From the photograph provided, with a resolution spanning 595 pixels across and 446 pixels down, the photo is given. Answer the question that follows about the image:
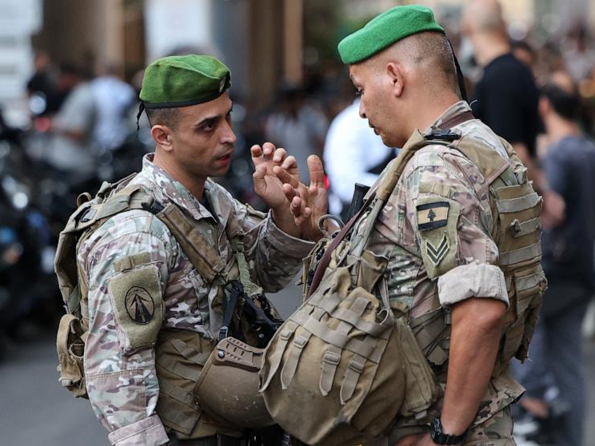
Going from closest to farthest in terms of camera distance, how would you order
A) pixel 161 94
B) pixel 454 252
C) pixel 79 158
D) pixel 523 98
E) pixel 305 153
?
pixel 454 252 < pixel 161 94 < pixel 523 98 < pixel 79 158 < pixel 305 153

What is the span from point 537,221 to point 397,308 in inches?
23.1

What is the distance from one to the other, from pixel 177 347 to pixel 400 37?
1050 mm

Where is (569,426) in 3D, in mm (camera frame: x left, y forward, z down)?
(-1368, 11498, 1025)

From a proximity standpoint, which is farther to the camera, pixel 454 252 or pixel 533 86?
pixel 533 86

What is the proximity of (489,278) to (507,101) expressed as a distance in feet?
19.4

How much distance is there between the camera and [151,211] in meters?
6.16

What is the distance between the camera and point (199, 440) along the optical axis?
6.23 metres

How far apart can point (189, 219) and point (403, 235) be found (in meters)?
0.93

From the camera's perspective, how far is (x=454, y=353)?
537cm

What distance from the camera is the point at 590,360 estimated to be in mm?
17405

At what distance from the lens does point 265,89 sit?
58.9m

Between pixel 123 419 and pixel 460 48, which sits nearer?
pixel 123 419

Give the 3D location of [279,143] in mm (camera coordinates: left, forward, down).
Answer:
(224, 28440, -990)

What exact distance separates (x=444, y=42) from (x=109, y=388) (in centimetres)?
124

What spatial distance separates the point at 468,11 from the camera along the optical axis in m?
11.8

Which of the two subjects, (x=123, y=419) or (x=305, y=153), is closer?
(x=123, y=419)

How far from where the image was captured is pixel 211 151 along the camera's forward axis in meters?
6.43

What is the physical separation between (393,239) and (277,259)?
139 cm

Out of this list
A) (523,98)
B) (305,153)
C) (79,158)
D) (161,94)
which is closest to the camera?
(161,94)

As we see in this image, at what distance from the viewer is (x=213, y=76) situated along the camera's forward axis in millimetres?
6307

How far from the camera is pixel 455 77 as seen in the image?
5974 millimetres

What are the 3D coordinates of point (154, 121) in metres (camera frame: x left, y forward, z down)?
(0.40, 6.45, -0.29)
